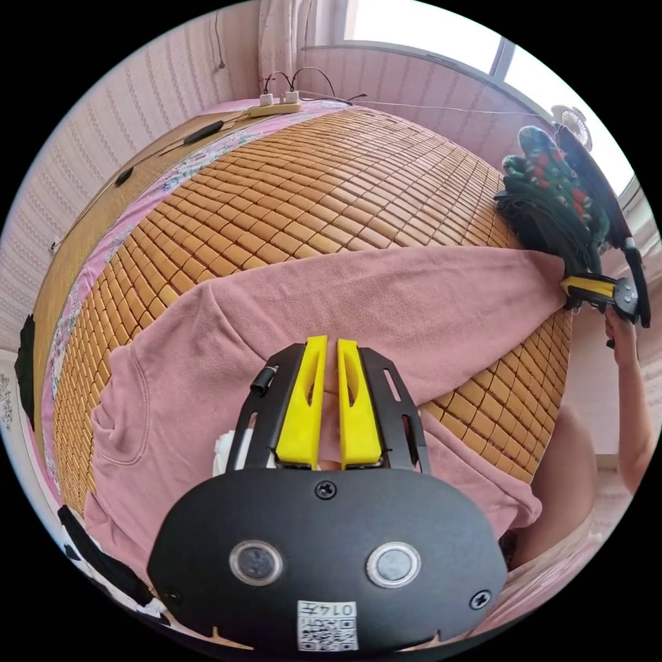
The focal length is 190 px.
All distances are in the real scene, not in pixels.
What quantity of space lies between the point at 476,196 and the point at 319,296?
1.301 feet

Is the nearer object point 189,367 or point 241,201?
point 189,367

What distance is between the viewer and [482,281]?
7.84 inches

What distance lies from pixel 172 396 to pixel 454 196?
19.21 inches

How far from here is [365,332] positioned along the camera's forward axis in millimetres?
171

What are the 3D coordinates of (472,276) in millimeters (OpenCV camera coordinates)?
(171, -78, 199)

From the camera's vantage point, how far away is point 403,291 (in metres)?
0.182

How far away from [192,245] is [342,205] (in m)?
0.204

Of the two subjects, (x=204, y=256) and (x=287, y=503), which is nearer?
(x=287, y=503)

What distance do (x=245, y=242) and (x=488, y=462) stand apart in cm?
36.9

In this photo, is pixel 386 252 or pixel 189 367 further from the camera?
pixel 386 252

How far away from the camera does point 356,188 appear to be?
0.232m

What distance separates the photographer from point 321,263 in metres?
0.184

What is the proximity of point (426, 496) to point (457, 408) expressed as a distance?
0.151 meters

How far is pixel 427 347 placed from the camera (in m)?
0.170

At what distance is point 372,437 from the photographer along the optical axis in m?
0.067

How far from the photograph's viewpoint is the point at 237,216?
8.28 inches

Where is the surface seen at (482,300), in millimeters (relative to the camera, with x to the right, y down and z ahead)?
(179, -47, 193)

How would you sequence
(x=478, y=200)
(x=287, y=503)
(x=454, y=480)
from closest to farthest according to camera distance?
(x=287, y=503) < (x=454, y=480) < (x=478, y=200)

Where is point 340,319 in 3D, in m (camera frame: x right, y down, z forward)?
(0.005, -0.017, 0.171)

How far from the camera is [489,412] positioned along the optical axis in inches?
6.30

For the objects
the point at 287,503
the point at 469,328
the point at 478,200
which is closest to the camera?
the point at 287,503

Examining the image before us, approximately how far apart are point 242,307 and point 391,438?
0.158 m
